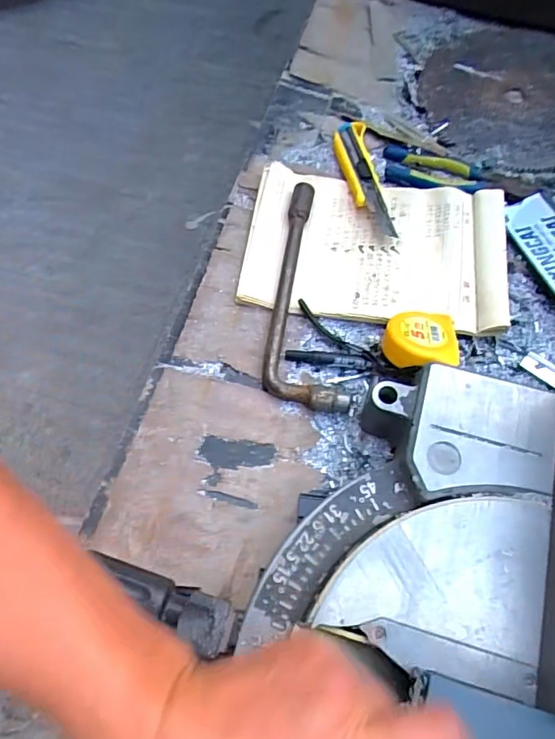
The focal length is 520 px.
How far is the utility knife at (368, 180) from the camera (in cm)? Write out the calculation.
Edges: (352, 121), (385, 235)
True size parallel to the image plane ≈ 13.6 cm
Apparent size = √((385 − 352)² + (235 − 121)²) = 119 px
Depth = focal length × true size ÷ apparent size = 520 × 13.6 ÷ 119 = 59.4 cm
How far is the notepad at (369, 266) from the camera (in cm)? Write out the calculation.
Edges: (248, 232), (507, 266)
True size parallel to the image plane ≈ 27.8 cm
Apparent size = √((507 − 248)² + (266 − 232)²) = 261 px
Depth = focal length × true size ÷ apparent size = 520 × 27.8 ÷ 261 = 55.4 cm
